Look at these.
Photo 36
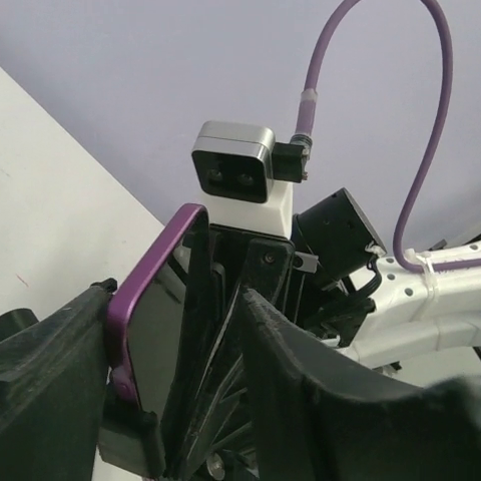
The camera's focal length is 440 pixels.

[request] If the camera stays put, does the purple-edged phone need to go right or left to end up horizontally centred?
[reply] right
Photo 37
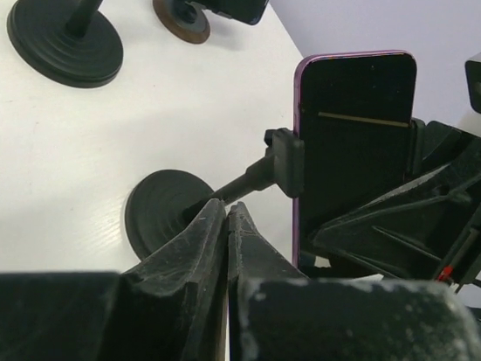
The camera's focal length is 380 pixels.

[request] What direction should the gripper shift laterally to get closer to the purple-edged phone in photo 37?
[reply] right
